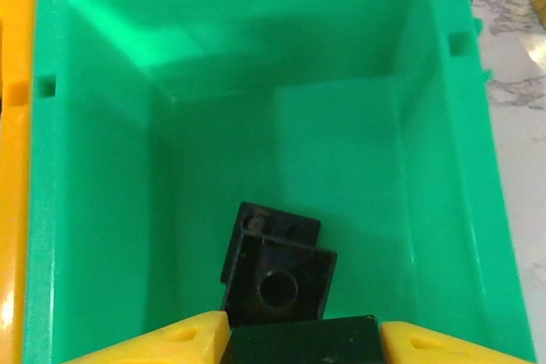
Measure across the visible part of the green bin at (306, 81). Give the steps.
Real size ≈ 11.7 cm
Edges: (32, 157), (491, 143)
Apparent size = √((491 - 32)² + (157 - 143)²) = 459 px
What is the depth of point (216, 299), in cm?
17.6
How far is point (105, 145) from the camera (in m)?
0.131
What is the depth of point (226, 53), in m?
0.151
